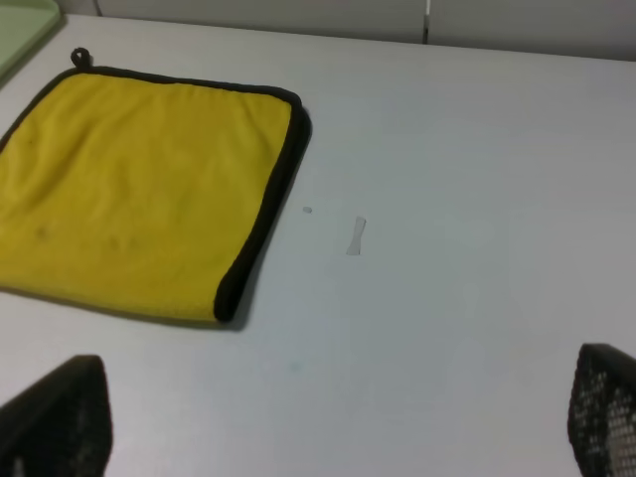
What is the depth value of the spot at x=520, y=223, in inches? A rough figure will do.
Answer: Approximately 19 in
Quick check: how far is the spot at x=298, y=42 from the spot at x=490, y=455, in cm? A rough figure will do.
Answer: Approximately 49 cm
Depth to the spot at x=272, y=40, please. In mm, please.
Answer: Approximately 680 mm
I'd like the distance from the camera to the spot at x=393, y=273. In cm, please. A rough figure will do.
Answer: Approximately 45 cm
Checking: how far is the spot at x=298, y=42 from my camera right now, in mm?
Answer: Approximately 675 mm
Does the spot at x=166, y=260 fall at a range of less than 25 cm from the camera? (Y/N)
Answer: N
